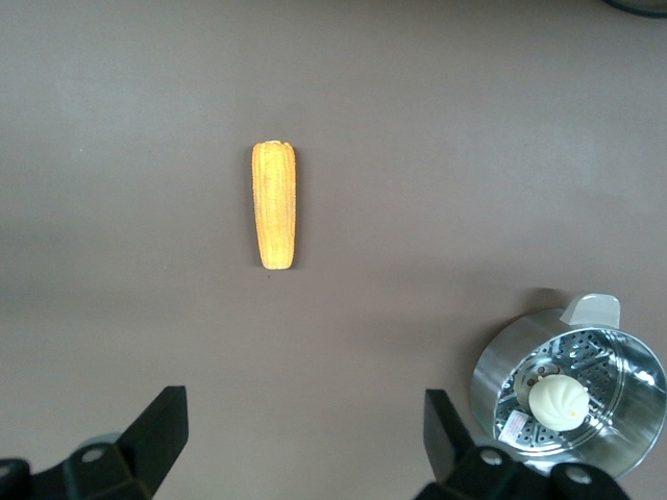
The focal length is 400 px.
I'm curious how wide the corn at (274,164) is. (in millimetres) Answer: It measures about 48mm.
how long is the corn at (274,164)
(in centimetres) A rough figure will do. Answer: Best guess, 15cm.
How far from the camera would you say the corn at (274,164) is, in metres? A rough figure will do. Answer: It's about 0.46m away.
